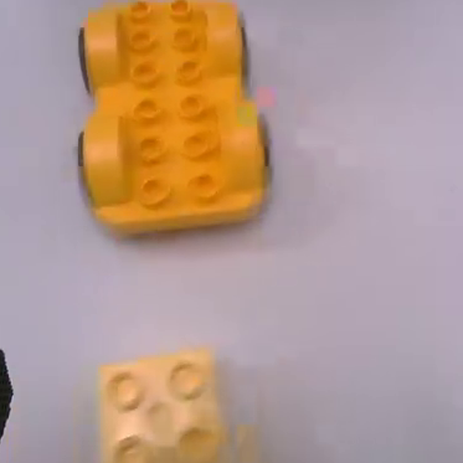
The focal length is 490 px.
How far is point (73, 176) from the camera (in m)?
0.180
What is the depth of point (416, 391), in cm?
15.1
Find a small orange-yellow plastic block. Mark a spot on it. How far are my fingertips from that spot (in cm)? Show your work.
Where the fingertips would meet: at (242, 370), depth ≈ 9.5 cm
Small orange-yellow plastic block: at (160, 425), depth ≈ 12.6 cm
Forward = object depth − fingertip depth = 12.6 − 9.5 = 3.1 cm
Right of the fingertips ≈ -2.1 cm
Down from the fingertips ≈ 2.6 cm
Total distance = √(forward² + right² + down²) = √(3.1² + (-2.1)² + 2.6²) = 4.6 cm
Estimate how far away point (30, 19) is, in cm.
21.6
